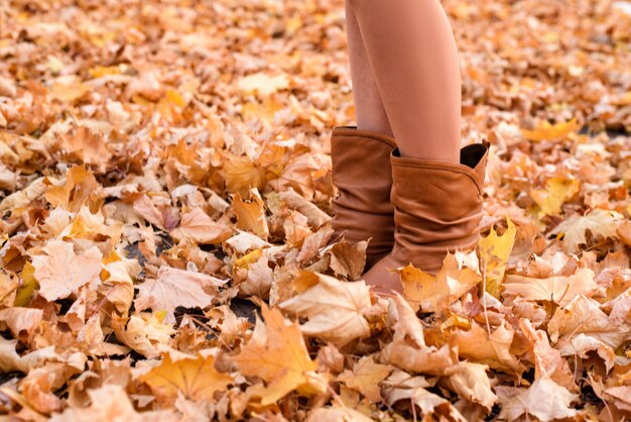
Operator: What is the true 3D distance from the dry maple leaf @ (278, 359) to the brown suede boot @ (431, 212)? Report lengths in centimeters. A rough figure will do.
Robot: My estimate is 35 centimeters.
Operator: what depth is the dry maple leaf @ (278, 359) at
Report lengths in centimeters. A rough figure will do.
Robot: The camera is 127 centimeters from the dry maple leaf @ (278, 359).
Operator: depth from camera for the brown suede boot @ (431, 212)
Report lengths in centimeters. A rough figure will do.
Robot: 149 centimeters or so.
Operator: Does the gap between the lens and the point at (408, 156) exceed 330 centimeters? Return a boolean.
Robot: false
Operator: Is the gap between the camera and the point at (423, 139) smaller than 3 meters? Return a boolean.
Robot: true
